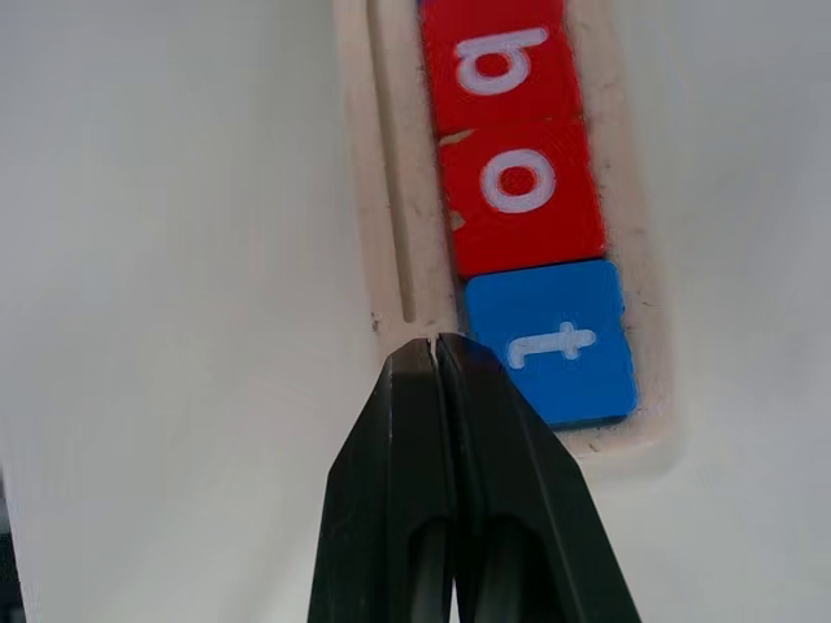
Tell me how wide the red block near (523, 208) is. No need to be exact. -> 3 centimetres
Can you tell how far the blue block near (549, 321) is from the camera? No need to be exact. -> 10 centimetres
